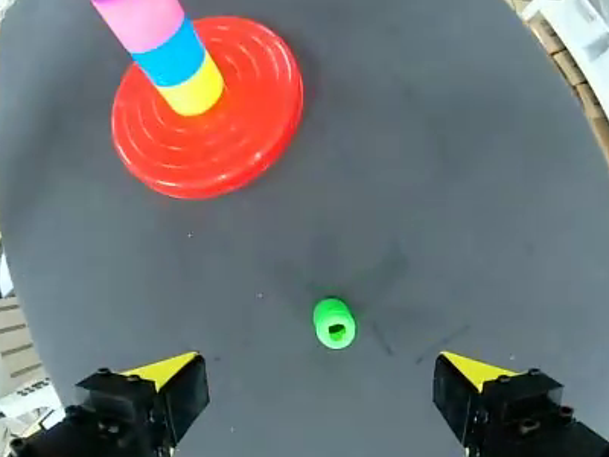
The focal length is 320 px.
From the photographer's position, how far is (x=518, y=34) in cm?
26.3

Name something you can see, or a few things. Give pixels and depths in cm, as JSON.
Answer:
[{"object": "green cylinder", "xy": [334, 325], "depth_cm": 19.9}]

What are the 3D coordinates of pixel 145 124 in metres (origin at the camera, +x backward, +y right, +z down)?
(-0.235, -0.133, -0.087)

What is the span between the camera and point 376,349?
0.789 feet

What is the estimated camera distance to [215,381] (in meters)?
0.240

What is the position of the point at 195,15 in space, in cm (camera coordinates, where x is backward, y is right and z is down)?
(-27.0, -11.8, -22.3)

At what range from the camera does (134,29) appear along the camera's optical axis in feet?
0.422

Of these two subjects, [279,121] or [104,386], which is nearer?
[104,386]

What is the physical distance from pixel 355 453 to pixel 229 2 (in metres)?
0.455

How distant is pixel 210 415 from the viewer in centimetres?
23.7

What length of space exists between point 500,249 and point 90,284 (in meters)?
0.373

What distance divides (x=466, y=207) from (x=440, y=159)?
47 mm

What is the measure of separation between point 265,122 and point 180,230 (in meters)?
0.109

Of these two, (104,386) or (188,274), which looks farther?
(188,274)

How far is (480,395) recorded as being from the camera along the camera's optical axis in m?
0.068

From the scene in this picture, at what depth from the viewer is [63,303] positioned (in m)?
0.248

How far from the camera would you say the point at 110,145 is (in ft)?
0.850
